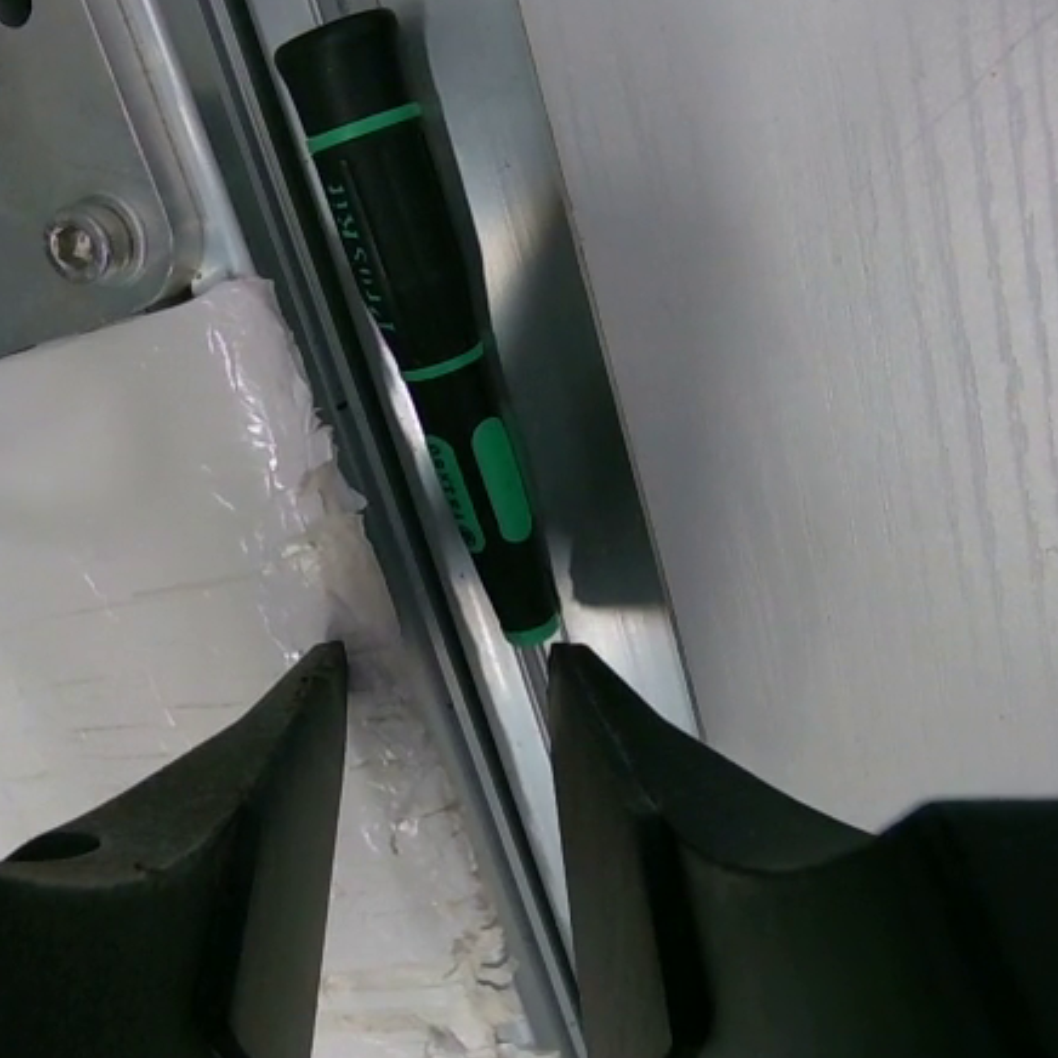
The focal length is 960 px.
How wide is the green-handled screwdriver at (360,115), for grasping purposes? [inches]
0.6 in
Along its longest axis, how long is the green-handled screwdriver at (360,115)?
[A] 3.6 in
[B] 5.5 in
A
